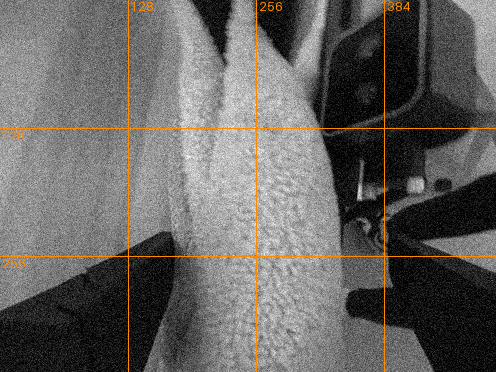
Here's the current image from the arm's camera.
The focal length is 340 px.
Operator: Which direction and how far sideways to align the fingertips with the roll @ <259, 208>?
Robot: left by 0.008 m
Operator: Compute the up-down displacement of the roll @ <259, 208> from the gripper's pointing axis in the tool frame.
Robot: up by 0.021 m
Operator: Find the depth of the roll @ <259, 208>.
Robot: 0.087 m
